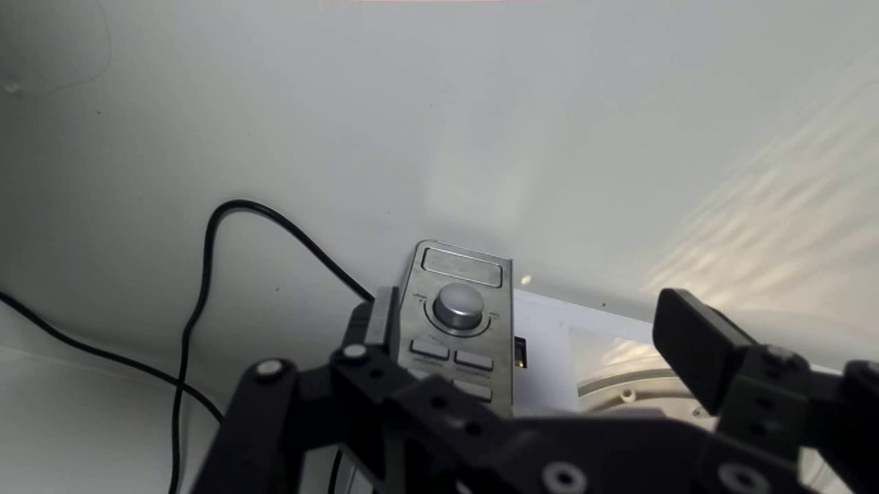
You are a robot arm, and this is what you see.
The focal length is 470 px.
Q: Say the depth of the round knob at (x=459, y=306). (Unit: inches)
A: About 12 in from the camera.
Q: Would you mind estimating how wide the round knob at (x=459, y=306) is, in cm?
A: Around 3 cm, I'd say.
